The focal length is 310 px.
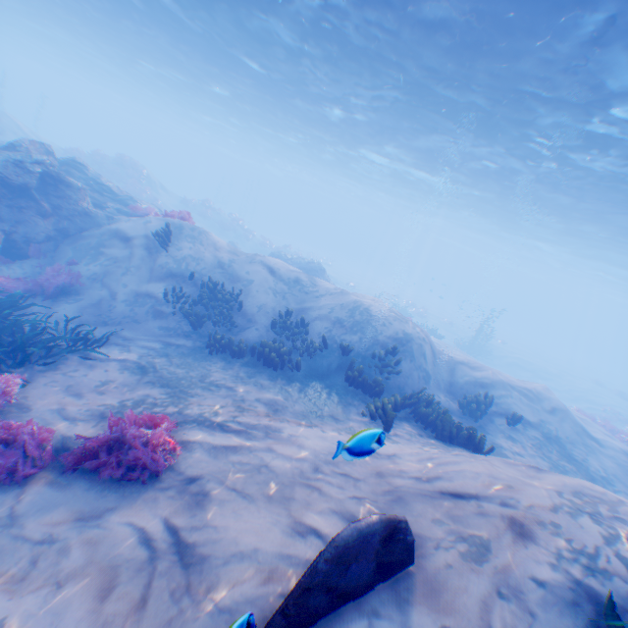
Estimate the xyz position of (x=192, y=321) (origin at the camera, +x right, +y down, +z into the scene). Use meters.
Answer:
(-4.08, 0.25, 10.56)

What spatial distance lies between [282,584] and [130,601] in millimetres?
1509

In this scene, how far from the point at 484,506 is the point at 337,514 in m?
2.04

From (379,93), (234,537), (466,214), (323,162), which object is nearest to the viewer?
(234,537)

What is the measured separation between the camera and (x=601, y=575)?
11.4 feet

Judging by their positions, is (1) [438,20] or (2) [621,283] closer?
(1) [438,20]

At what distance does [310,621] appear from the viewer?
296cm

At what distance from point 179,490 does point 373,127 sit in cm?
2431

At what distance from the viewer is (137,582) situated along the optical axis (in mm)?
3318

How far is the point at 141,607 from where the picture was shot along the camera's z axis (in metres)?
3.10

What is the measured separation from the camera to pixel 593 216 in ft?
73.8

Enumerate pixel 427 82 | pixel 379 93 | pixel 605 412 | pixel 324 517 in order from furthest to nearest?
pixel 605 412 > pixel 379 93 > pixel 427 82 > pixel 324 517

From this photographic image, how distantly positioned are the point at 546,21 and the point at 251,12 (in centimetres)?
1194

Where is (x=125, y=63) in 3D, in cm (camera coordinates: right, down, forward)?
(-1873, -2486, 3114)

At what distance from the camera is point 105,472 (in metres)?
4.67

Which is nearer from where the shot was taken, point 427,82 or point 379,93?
point 427,82

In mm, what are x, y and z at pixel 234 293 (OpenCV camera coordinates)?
(-3072, -773, 12062)

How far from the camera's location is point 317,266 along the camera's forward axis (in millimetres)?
23484

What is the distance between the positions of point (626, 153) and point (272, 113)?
83.1 feet

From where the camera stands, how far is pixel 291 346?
1079cm

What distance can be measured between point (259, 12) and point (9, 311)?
50.7 ft

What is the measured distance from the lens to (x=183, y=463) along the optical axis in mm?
4996

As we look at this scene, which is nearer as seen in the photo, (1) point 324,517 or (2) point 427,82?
(1) point 324,517
